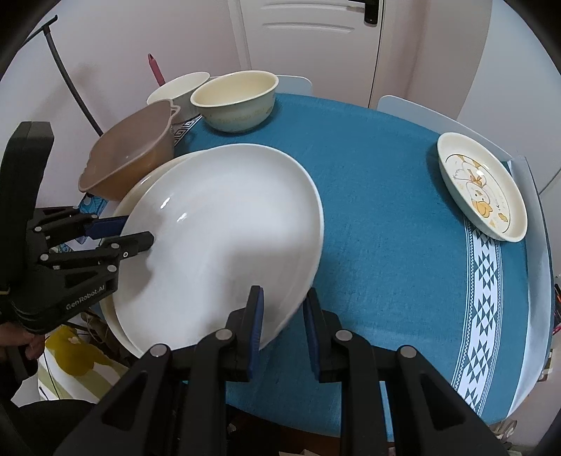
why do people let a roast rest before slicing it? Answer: resting helps the meat hold on to its juices when you cut it.
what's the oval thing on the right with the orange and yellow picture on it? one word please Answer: dish
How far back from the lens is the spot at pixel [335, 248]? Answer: around 17.4 centimetres
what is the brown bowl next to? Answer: the brown bowl is next to a cream bowl, over on the left side of the table.
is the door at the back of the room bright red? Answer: no, it's white
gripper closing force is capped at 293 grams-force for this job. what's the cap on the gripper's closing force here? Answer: it's capped at 293 grams-force.
